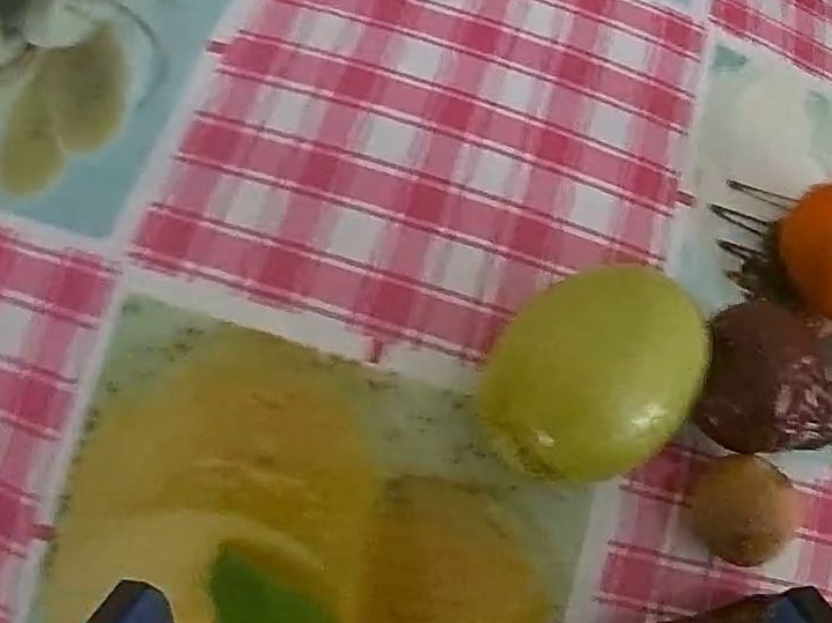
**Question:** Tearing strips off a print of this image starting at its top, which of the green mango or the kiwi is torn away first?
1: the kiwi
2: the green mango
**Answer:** 2

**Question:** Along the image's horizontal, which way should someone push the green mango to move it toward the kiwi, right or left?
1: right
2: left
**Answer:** 1

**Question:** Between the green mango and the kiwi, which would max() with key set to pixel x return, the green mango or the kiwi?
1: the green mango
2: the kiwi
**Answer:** 2

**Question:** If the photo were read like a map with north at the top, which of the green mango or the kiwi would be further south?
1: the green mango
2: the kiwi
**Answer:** 2

